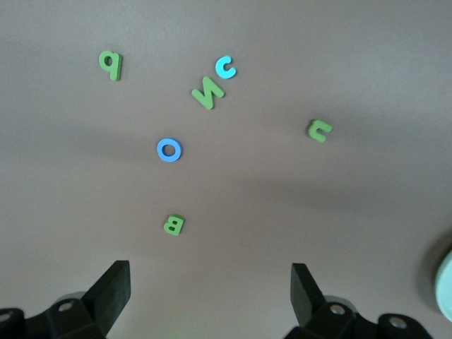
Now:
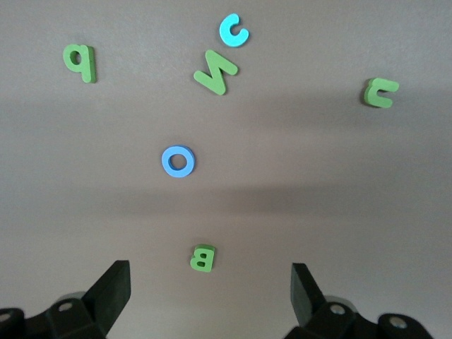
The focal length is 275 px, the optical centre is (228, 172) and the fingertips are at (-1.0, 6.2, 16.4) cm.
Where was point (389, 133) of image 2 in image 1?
[321, 159]
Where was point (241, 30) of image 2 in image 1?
[231, 68]
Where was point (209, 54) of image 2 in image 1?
[205, 79]
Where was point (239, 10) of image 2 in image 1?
[231, 54]
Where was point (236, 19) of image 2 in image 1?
[229, 60]
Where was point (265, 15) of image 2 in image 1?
[249, 61]
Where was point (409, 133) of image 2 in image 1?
[335, 162]
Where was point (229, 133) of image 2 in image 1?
[210, 137]
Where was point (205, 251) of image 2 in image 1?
[176, 219]
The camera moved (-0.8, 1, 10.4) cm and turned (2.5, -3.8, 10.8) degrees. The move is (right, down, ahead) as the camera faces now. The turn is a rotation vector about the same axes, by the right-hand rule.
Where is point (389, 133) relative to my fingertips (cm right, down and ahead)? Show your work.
Match in image 1: (321, 159)
Lens distortion: small
With the camera's turn undone = (321, 159) rotated by (-2.5, 3.8, -10.8) degrees = (338, 151)
Parallax in x = 338 − 389 = -51 px
Pixels from centre = 338 − 228 = 110 px
Depth = (focal length × move right − pixels from centre × move ahead) / parallax = (275 × (-0.8) − 110 × 10.4) / (-51) = (-220 − 1144) / (-51) = -1364 / (-51) = 26.7 cm
Right of the camera ≈ 15.8 cm
Down from the camera ≈ -3.9 cm
From the fingertips = (right, down, depth) − fingertips = (15.8, -3.9, 26.7) − (-1.0, 6.2, 16.4) = (16.8, -10.1, 10.3) cm
Between the fingers? no
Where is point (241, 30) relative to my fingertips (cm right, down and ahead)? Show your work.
Match in image 1: (231, 68)
Lens distortion: small
With the camera's turn undone = (231, 68) rotated by (-2.5, 3.8, -10.8) degrees = (231, 81)
Parallax in y = 81 − 30 = 51 px
Pixels from centre = 81 − 172 = -91 px
Depth = (focal length × move down − pixels from centre × move ahead) / parallax = (275 × 1 − (-91) × 10.4) / 51 = (275 − (-946.4)) / 51 = 1221.4 / 51 = 23.9 cm
Right of the camera ≈ 1.2 cm
Down from the camera ≈ -12.5 cm
From the fingertips = (right, down, depth) − fingertips = (1.2, -12.5, 23.9) − (-1.0, 6.2, 16.4) = (2.2, -18.7, 7.5) cm
Between the fingers? no
